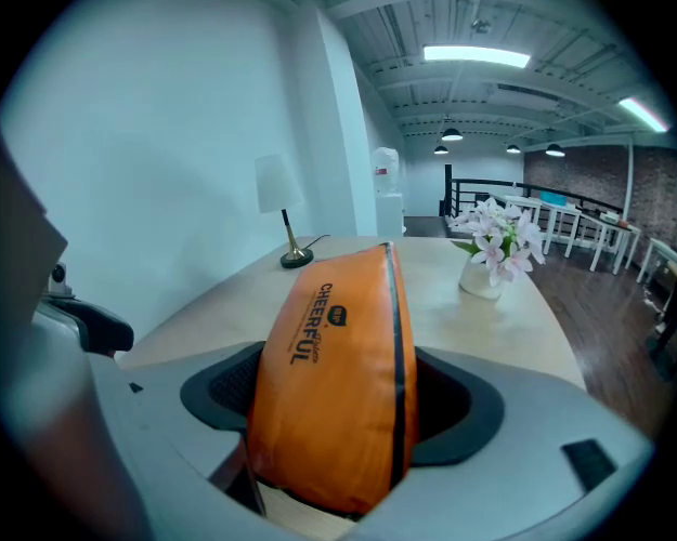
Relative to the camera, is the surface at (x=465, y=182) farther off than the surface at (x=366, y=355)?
yes

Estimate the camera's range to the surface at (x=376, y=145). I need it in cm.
228.0 centimetres

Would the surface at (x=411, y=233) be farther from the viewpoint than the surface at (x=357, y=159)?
yes

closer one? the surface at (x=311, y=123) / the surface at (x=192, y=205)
the surface at (x=192, y=205)

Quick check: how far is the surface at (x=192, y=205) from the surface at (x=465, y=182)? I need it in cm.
352.7 centimetres

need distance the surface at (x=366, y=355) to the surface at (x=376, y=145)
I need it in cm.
312.2 centimetres

